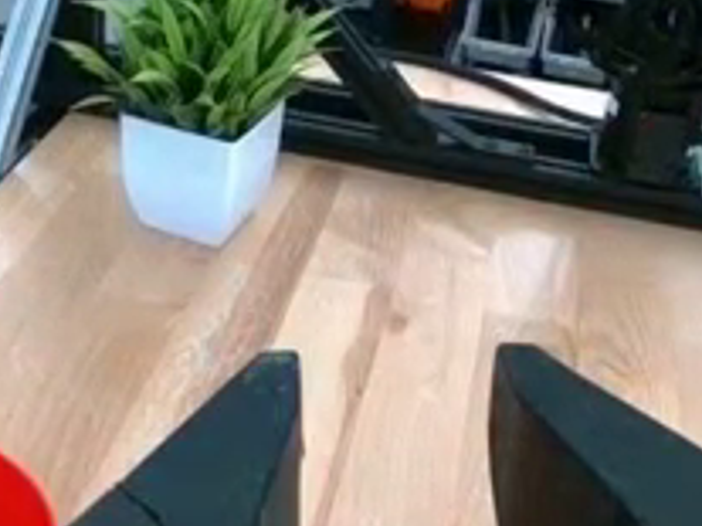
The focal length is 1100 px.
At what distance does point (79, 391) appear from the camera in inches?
18.51

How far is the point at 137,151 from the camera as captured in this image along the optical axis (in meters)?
0.552

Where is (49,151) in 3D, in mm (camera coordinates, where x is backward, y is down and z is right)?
(-642, -67, -180)

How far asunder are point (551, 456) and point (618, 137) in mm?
585

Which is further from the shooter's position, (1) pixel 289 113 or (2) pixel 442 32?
(2) pixel 442 32

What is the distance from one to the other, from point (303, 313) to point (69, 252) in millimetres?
126

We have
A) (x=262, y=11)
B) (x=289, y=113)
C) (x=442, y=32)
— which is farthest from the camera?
(x=442, y=32)

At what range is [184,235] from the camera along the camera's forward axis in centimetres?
57.9

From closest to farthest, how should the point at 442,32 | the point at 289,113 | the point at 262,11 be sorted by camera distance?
the point at 262,11 → the point at 289,113 → the point at 442,32

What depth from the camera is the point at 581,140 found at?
69.5 cm

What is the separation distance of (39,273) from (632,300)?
0.303 m

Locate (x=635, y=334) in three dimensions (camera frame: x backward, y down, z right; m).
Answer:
(-0.558, 0.034, 0.140)

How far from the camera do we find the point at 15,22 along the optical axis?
2.030 feet

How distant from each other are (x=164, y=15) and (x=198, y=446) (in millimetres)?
446

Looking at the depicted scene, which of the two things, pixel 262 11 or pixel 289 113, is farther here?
pixel 289 113

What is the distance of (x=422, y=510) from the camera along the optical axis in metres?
0.440

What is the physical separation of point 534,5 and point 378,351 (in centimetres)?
181.1

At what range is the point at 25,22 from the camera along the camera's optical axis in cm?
62.1

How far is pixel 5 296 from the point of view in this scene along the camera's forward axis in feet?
1.704

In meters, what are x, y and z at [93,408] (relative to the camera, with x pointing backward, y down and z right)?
(-0.463, 0.061, -0.110)

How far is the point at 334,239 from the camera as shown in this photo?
0.598 m

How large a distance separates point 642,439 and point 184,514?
0.036 m
